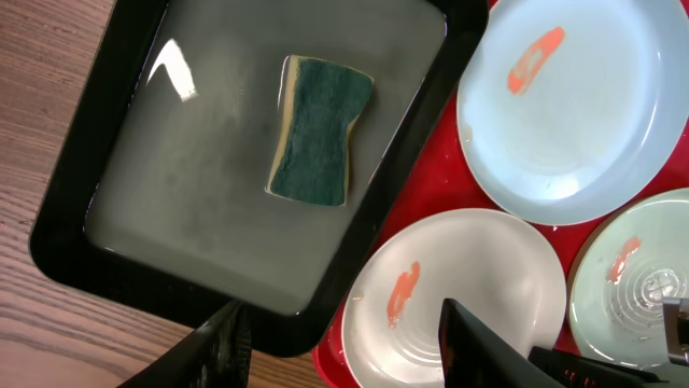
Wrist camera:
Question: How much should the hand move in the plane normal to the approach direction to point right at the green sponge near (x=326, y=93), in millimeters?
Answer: It's 11 millimeters to the left and 34 millimeters up.

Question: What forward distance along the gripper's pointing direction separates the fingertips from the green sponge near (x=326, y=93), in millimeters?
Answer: 147 millimeters or so.

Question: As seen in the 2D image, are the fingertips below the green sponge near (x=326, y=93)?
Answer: Yes.

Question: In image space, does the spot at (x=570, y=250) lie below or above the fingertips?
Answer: The spot at (x=570, y=250) appears above the fingertips in the image.

